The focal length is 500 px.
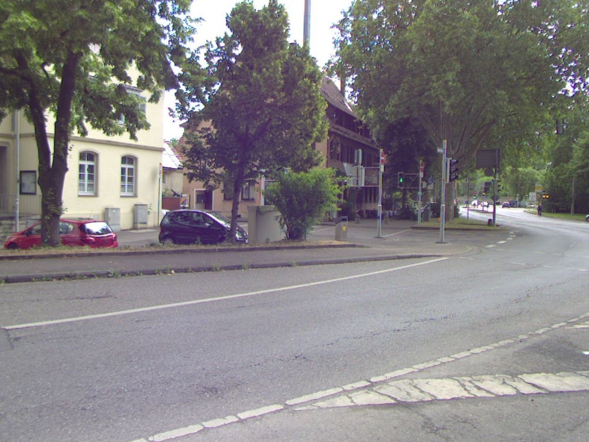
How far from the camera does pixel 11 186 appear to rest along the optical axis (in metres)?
22.9

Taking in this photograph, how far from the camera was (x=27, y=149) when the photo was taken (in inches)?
871

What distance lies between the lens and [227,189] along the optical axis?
15.2 meters

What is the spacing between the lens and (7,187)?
22.8 metres

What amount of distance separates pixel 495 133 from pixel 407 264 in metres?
34.2

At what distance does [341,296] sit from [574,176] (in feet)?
288

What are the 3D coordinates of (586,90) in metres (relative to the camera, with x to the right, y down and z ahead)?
(18.57, -8.08, 34.00)

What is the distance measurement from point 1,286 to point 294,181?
9.98 m

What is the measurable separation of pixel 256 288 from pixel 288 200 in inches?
322

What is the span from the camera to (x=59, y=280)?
321 inches

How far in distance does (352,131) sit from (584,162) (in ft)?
147

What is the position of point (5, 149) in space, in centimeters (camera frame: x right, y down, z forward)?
(-1388, -329, 2239)

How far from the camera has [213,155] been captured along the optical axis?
1549cm

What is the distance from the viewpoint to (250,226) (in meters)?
17.1

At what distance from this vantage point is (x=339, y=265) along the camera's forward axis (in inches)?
455

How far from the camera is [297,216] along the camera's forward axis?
15642mm

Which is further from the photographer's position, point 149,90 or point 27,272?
point 149,90

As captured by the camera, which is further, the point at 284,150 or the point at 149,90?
the point at 284,150

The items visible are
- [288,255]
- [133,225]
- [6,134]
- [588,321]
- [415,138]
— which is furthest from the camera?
[415,138]

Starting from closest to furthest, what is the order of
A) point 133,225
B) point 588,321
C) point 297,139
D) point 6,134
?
1. point 588,321
2. point 297,139
3. point 6,134
4. point 133,225

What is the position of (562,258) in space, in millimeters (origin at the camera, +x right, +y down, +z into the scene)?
(7484, 1011, 15044)

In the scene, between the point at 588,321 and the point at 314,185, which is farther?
the point at 314,185

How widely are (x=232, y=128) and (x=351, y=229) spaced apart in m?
13.6
